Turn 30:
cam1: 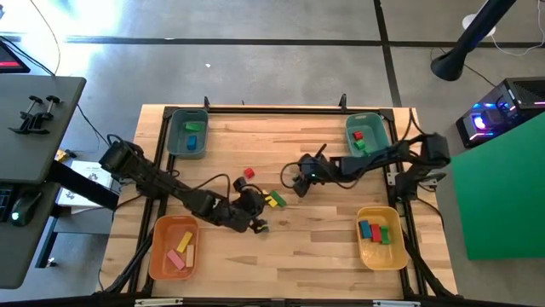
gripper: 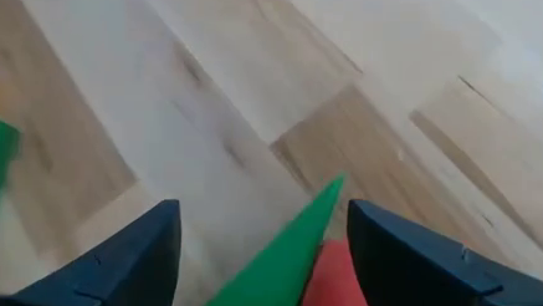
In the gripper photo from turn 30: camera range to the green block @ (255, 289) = 10.0 cm
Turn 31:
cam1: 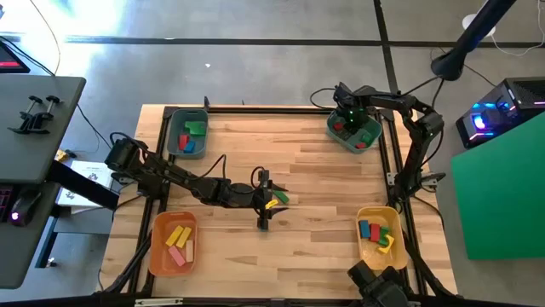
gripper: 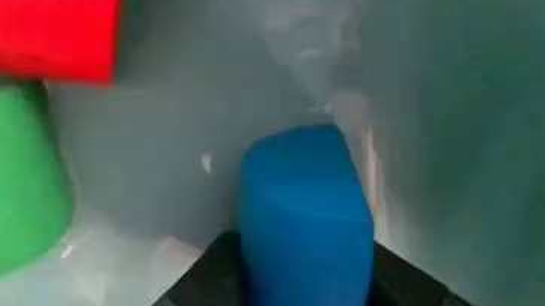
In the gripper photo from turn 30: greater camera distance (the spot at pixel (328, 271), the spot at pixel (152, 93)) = the spot at pixel (152, 93)
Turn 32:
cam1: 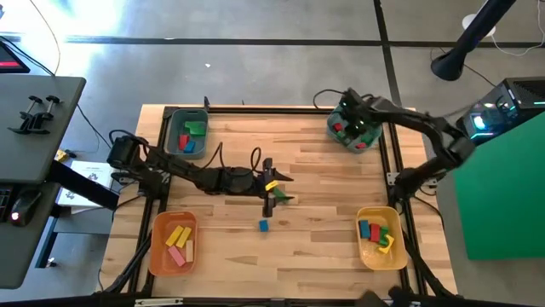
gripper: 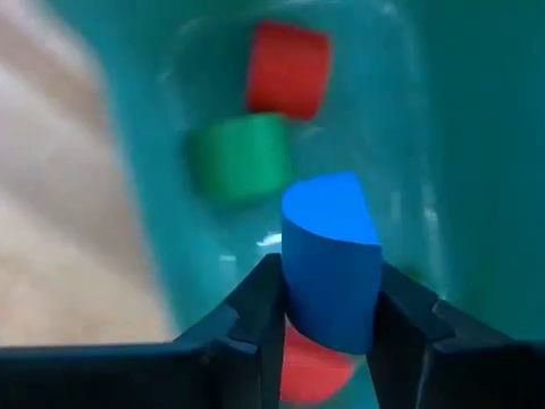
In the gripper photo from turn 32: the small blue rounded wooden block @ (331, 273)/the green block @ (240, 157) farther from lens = the green block
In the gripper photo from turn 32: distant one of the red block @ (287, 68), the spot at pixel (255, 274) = the red block @ (287, 68)
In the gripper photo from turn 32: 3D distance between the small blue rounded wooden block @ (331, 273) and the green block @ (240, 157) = 8.9 cm
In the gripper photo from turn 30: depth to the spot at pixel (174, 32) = 15.9 cm
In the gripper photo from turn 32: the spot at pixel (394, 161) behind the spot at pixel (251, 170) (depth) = 2.6 cm
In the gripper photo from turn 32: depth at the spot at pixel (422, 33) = 17.3 cm
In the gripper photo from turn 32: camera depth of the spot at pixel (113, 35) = 15.9 cm
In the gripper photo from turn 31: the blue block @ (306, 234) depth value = 7.7 cm
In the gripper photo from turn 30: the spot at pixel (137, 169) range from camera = 14.3 cm
